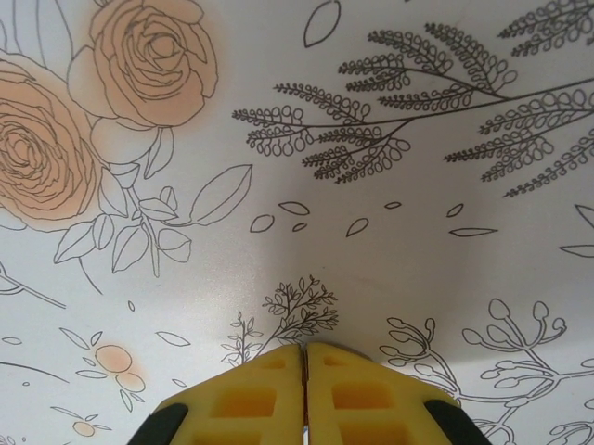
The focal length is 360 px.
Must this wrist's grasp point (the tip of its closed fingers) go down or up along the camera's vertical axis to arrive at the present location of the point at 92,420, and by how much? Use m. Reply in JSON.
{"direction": "down", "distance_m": 0.035}

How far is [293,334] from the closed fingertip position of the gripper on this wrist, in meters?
0.007

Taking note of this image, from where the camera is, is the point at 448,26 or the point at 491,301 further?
the point at 491,301

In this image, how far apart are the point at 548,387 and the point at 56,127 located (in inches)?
5.24

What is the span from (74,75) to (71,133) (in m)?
0.013

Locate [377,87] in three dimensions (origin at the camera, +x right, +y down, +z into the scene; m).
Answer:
(0.014, -0.025, 0.068)

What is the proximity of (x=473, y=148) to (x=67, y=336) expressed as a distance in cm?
12.4

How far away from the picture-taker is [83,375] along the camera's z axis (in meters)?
0.117

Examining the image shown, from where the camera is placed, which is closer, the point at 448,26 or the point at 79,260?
the point at 448,26

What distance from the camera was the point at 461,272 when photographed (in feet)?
0.263

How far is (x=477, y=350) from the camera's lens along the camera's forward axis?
0.088m

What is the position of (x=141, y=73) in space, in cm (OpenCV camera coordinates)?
(-3.2, -3.0, 7.4)

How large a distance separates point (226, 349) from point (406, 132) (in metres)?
0.074

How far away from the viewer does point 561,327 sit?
0.082m

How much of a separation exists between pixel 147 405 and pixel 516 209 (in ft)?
0.400

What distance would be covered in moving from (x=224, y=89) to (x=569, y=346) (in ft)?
0.316

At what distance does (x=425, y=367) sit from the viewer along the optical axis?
9.3cm

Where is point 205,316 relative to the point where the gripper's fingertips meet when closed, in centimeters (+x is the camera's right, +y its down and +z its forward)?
(-2.7, -1.0, 0.5)

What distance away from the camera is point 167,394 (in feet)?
0.374

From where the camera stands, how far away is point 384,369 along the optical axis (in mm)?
75

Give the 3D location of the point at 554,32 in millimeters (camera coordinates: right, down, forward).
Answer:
(42, -31, 60)

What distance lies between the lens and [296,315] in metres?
0.093

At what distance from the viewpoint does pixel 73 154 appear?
0.084 meters

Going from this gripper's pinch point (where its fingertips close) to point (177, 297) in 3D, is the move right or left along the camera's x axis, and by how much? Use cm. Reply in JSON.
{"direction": "left", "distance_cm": 3.4}

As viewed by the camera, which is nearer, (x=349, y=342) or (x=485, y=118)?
(x=485, y=118)
